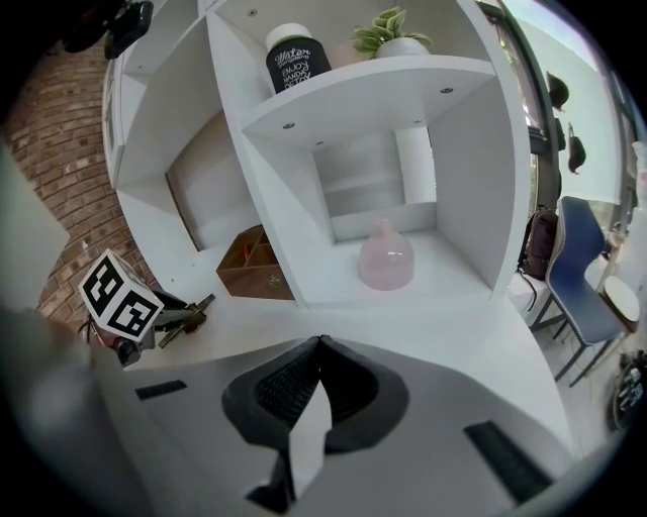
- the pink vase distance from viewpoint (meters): 0.176
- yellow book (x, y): Not in the image.
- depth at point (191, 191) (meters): 0.548
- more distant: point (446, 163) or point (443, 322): point (446, 163)
